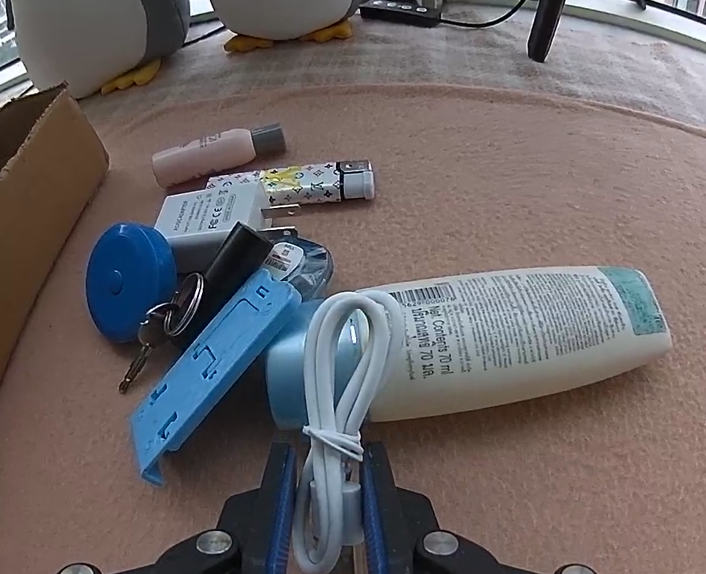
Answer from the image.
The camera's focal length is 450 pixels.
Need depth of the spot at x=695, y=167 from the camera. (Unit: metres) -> 0.205 m
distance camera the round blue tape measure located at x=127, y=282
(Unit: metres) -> 0.164 m
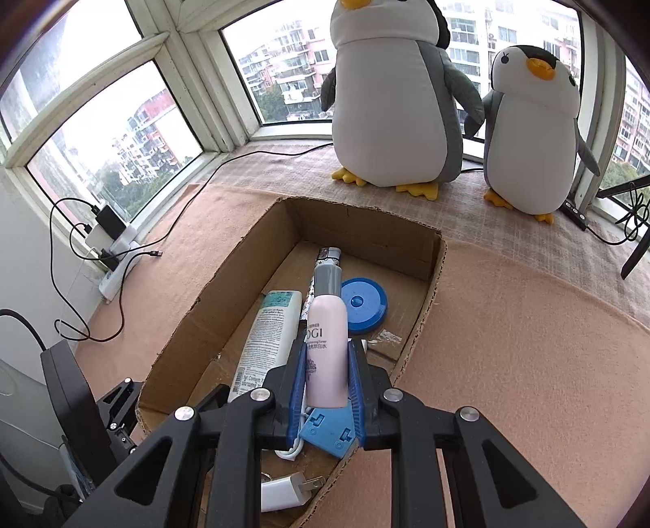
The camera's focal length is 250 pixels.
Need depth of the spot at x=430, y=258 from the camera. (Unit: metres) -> 0.197 m
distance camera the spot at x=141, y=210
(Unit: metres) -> 0.440 m
